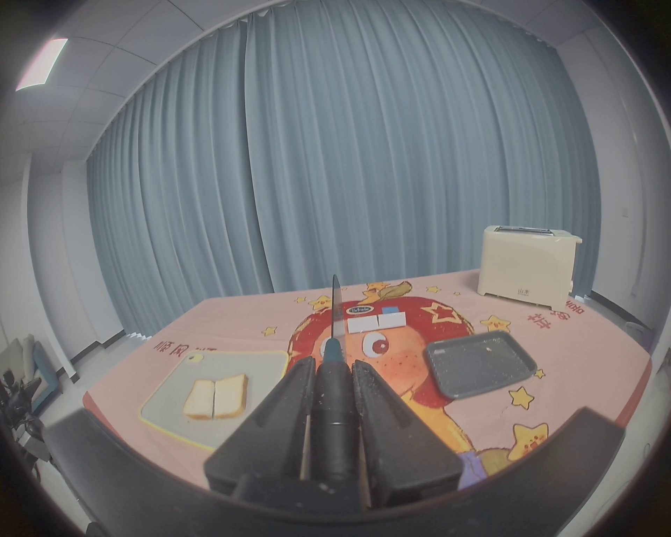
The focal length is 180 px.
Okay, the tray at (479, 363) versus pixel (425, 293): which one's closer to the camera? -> It's the tray at (479, 363).
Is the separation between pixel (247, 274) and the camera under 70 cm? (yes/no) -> no
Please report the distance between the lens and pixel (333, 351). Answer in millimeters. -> Estimated at 94 mm.
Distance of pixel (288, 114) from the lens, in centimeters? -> 84 cm or so.
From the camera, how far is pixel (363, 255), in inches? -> Maybe 42 in.
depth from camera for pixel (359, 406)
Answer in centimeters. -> Pixel (359, 406) sits about 6 cm away.
